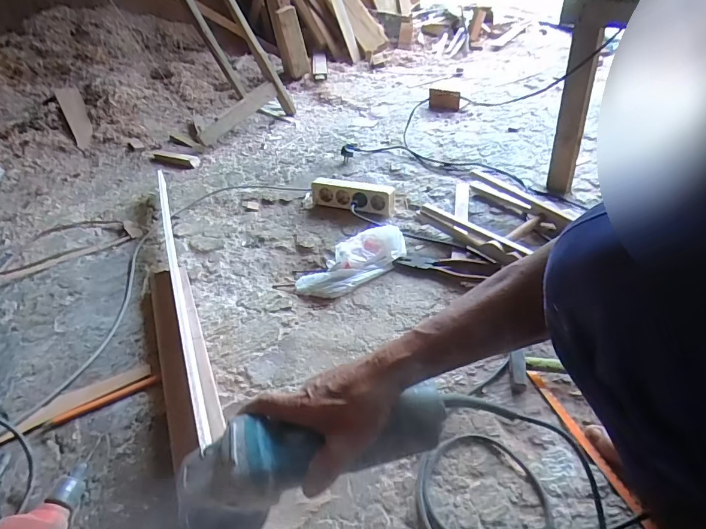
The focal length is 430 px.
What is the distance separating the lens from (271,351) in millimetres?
684

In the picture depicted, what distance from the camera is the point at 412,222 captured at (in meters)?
0.940

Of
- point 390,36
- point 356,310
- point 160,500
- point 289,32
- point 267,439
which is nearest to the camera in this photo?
point 267,439

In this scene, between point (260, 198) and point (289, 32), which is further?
point (289, 32)

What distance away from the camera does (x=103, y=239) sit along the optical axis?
3.331 ft

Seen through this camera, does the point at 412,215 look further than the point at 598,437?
Yes

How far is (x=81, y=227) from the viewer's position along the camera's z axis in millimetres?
1062

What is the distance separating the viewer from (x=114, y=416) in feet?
2.007

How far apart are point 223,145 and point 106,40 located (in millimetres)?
751

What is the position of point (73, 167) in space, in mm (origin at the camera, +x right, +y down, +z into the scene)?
(-858, -299, 1319)

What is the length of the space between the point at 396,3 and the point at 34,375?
1956mm

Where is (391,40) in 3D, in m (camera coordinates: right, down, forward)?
(0.181, -1.039, 1.996)

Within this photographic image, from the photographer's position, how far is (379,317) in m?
0.729

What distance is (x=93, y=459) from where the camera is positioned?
1.851ft

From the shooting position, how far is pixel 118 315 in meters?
0.788

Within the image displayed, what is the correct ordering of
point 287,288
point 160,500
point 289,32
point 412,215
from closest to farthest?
point 160,500
point 287,288
point 412,215
point 289,32

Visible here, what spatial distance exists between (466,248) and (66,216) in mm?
996

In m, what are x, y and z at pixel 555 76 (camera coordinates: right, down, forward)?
(0.755, -0.700, 1.596)

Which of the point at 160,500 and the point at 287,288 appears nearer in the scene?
the point at 160,500

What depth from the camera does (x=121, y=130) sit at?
1437mm

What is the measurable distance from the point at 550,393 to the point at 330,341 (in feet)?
1.079

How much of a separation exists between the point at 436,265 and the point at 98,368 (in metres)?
0.600

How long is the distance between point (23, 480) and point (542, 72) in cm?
183.3
